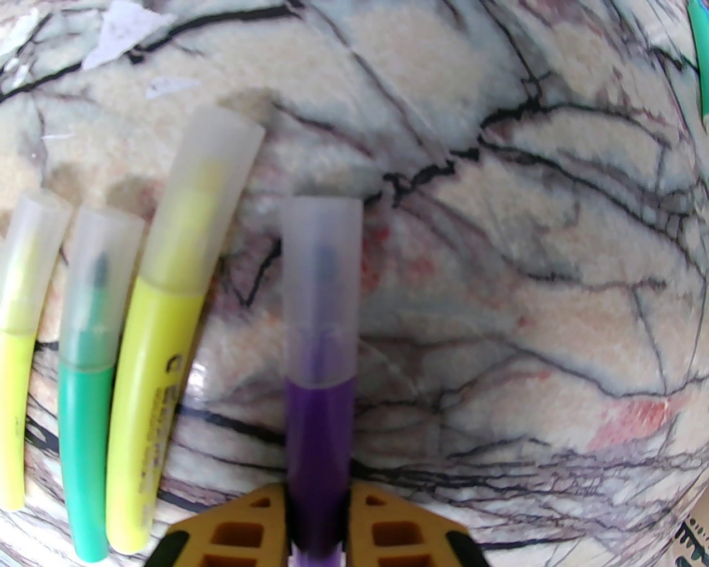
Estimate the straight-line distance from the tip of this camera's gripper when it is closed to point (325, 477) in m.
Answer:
0.017

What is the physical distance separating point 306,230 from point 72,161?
2.46 inches

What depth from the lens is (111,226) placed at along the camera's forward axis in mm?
67

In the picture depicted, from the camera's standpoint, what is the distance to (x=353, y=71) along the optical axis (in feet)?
0.230

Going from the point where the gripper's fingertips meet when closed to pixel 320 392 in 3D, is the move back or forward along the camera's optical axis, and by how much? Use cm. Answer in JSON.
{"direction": "back", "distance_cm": 2.1}

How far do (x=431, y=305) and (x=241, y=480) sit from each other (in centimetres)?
6.9

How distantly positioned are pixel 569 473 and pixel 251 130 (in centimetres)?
14.8

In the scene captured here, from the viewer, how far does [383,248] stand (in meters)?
0.079

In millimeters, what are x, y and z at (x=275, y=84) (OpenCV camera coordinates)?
(-9, -43, 70)

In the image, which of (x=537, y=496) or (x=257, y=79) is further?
(x=537, y=496)

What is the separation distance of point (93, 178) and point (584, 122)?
127 millimetres

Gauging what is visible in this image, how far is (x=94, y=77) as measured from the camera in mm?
67

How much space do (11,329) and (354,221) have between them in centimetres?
8.8

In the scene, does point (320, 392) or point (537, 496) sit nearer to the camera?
point (320, 392)

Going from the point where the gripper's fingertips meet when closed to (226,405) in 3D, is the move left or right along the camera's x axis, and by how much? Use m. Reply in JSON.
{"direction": "left", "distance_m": 0.025}

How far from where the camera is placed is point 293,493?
0.254 ft

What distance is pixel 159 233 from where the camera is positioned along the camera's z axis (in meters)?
0.067

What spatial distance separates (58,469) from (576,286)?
0.568ft

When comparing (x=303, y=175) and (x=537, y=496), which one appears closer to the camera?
(x=303, y=175)

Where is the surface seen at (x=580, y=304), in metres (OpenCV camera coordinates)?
(0.073, 0.005, 0.084)

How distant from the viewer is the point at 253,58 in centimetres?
6.9

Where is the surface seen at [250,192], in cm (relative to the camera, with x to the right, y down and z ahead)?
(-1.4, -2.0, 7.6)

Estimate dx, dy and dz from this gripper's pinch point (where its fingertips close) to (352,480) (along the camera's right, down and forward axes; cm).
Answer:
(0.7, 0.5, 0.3)

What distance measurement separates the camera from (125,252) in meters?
0.071

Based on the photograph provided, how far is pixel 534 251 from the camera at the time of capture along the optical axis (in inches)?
3.15
